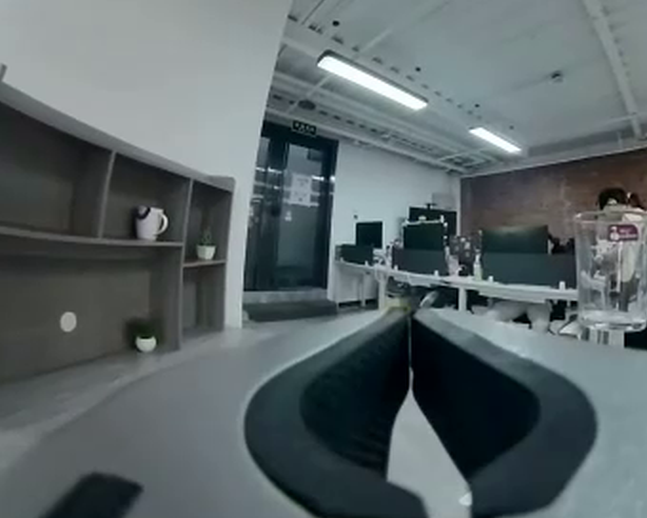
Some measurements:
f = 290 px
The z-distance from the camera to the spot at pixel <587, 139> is 309.7 centimeters.
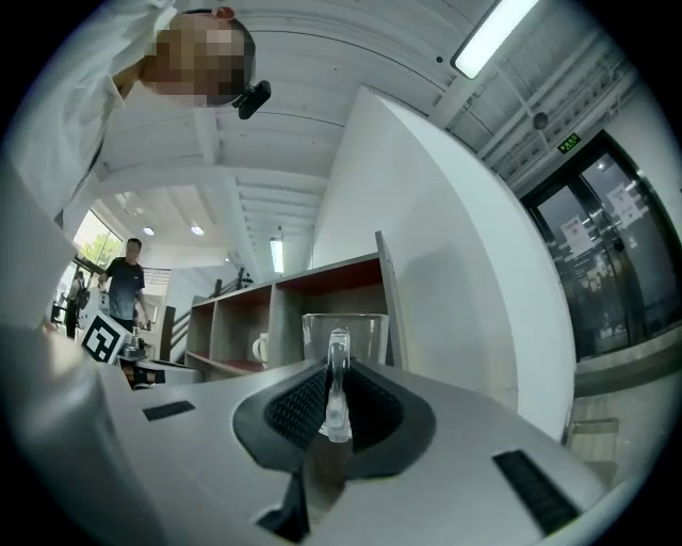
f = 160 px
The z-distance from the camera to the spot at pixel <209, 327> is 64.4 centimeters.
